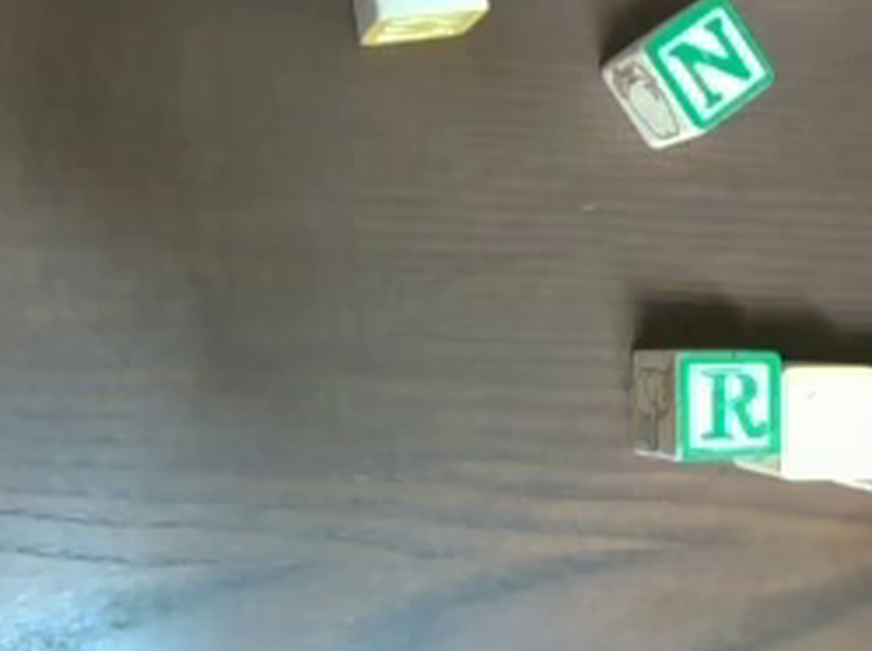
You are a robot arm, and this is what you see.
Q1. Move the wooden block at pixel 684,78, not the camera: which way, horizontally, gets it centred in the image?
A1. Left

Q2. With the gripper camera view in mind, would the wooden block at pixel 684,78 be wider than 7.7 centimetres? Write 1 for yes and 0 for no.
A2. 0

